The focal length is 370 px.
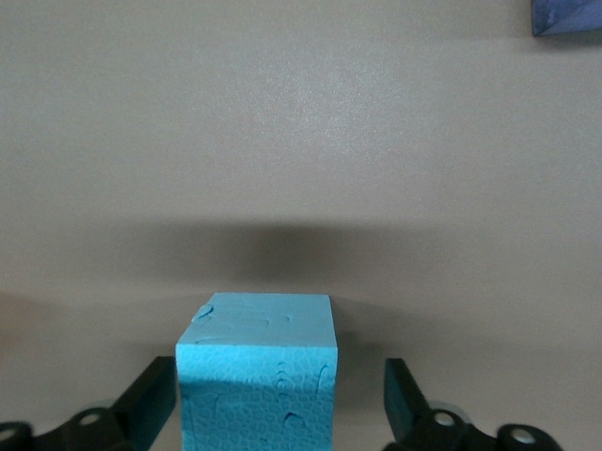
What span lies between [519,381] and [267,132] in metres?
0.19

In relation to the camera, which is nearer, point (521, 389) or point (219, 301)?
point (219, 301)

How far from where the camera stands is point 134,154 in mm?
177

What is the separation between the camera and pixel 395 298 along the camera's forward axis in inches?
7.47

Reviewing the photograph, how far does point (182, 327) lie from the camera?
191mm

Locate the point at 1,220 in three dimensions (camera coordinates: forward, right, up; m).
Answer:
(0.182, -0.152, 0.005)

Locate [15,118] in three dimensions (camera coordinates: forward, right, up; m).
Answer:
(0.174, -0.139, 0.053)

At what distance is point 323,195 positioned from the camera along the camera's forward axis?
181 mm

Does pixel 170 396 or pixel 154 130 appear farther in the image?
pixel 154 130

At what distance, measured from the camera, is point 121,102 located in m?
0.17

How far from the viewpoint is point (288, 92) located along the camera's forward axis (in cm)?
17.3

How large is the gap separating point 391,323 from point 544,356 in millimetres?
86

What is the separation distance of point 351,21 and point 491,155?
0.09m

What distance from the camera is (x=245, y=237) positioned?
184mm

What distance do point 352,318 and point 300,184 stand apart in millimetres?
75

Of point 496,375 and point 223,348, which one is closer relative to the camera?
point 223,348

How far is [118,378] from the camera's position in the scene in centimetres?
19.6

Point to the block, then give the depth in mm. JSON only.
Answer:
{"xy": [259, 366], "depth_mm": 132}
